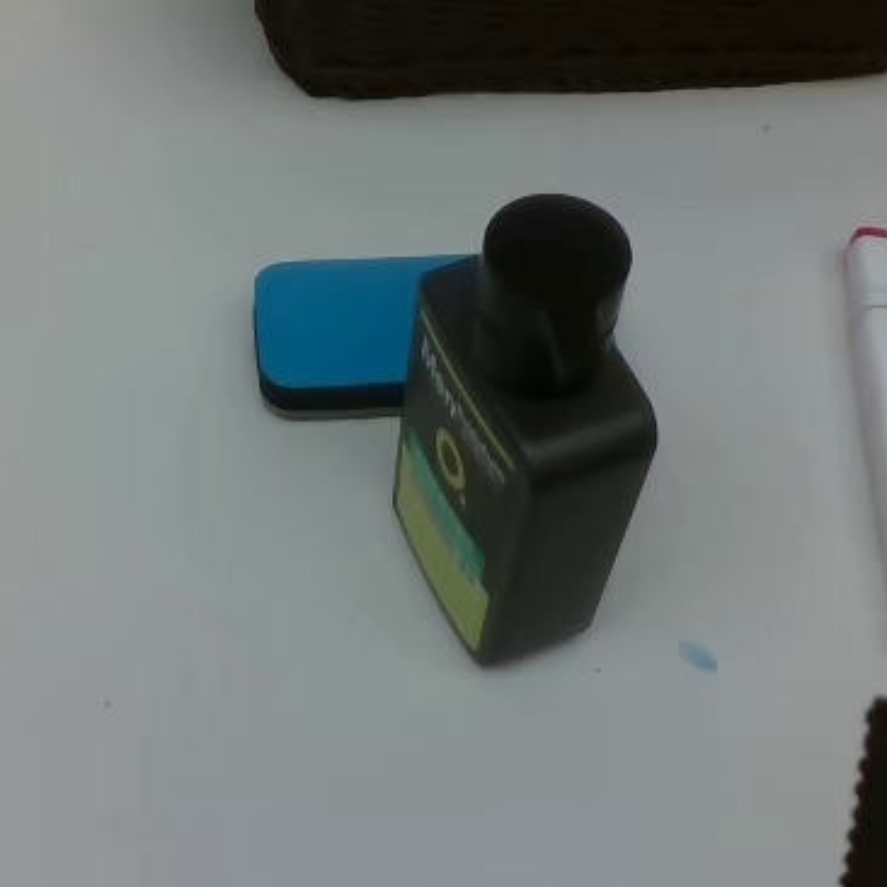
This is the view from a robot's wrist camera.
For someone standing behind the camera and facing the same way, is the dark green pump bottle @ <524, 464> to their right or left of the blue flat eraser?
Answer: right
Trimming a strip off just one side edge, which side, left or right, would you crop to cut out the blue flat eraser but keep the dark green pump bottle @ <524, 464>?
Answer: left
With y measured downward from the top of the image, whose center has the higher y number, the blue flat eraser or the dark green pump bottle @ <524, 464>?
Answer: the dark green pump bottle
